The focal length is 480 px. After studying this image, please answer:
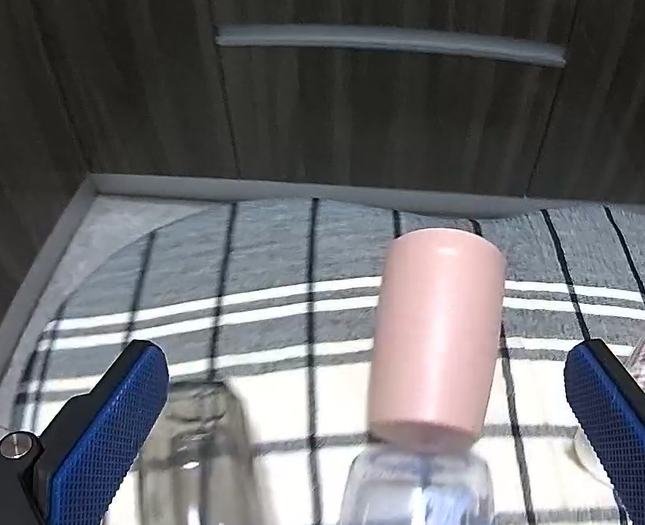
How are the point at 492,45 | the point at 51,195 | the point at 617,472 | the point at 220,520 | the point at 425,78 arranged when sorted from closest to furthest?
the point at 617,472
the point at 220,520
the point at 492,45
the point at 425,78
the point at 51,195

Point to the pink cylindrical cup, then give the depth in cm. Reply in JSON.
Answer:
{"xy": [439, 342], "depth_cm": 22.4}

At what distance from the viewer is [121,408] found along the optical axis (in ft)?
0.289

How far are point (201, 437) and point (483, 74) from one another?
723 millimetres

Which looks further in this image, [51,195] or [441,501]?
[51,195]

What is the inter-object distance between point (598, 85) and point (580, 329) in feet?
2.005

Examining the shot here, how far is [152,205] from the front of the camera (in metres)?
1.083

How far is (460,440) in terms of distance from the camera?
0.672 feet

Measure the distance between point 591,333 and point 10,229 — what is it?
933 mm

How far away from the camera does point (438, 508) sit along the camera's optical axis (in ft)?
0.555

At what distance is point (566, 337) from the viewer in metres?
0.287

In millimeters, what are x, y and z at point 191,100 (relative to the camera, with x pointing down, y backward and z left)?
(-298, -843, 251)

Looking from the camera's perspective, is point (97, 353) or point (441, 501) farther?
point (97, 353)

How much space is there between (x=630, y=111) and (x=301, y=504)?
844mm

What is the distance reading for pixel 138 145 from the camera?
950mm

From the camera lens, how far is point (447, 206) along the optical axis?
0.966m

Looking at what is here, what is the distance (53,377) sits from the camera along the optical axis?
28.4 cm

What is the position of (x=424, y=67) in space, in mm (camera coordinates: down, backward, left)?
(-318, -728, -165)
